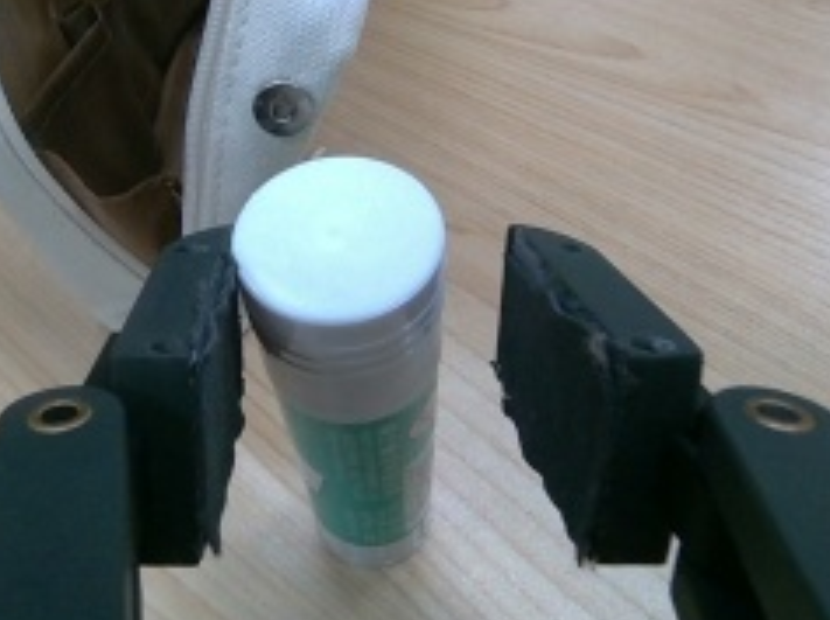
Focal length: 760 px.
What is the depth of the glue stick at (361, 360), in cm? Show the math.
Real size ≈ 2.1 cm
Endpoints: (267, 360), (439, 360)
Size in the image = 439 - 267 = 172 px
Depth = focal length · real size / size in the image = 760 · 2.1 / 172 = 9.3 cm
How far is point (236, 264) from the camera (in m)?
0.092
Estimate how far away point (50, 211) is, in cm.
15.7
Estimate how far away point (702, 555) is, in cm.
6.7
